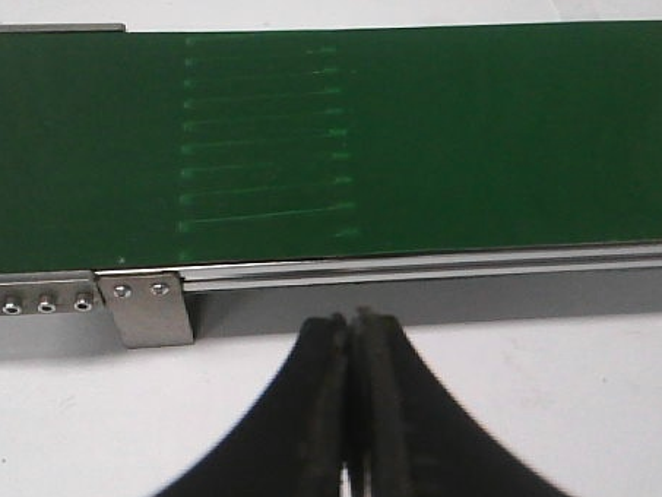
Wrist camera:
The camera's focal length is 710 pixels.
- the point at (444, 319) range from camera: 382 millimeters
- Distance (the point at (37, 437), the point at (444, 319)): 205 millimeters
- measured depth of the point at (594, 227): 329 millimeters
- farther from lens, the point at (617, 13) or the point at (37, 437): The point at (617, 13)
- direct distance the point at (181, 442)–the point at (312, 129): 161 millimeters
